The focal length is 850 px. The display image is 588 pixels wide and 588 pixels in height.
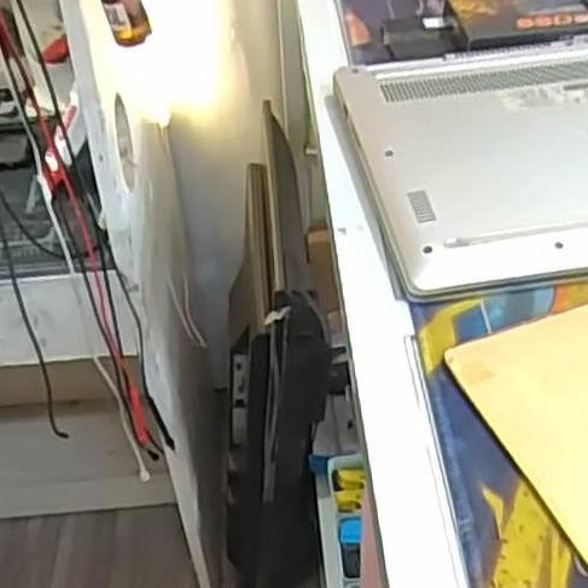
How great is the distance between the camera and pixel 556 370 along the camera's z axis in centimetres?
36.9

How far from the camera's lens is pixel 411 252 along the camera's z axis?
1.396 ft

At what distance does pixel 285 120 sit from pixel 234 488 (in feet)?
1.779

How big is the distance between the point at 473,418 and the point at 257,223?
97.4 centimetres

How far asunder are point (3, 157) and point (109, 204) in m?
0.249

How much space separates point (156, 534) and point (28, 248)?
2.541ft

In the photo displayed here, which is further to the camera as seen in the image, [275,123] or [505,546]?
[275,123]

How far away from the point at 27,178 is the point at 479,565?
2.823ft

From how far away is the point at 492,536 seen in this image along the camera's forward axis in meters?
0.313

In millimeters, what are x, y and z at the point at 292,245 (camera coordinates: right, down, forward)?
(0, -71, 1359)

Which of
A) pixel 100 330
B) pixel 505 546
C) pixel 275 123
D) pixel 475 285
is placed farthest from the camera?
pixel 275 123

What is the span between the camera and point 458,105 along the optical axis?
52.5 cm

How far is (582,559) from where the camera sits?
30.3 centimetres

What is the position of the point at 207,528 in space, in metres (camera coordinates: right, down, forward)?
(-0.151, 0.409, 1.434)

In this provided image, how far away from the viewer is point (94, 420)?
61.85 inches

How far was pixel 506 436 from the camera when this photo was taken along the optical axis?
0.349m

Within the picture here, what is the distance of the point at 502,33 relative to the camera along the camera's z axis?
58.3 cm

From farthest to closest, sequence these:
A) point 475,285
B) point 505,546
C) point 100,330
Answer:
point 100,330 > point 475,285 > point 505,546

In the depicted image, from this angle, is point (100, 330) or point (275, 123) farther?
point (275, 123)

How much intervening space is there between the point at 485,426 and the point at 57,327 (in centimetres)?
68.2

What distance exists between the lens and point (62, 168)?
94.3 centimetres

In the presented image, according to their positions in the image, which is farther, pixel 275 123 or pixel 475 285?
pixel 275 123

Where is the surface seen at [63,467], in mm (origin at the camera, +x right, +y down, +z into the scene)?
(-420, 321, 1531)
